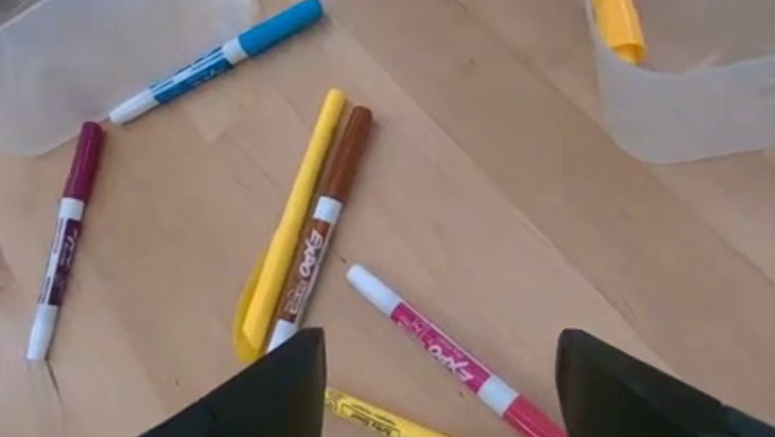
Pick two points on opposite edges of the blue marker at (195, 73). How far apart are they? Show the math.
Actual span ~ 13.5 cm
Opposite edges: (112, 119), (321, 5)
Span in the image = sqrt((321 - 112)**2 + (119 - 5)**2) = 238 px
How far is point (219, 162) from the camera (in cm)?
29.9
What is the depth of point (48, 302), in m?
0.306
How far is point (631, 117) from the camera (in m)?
0.202
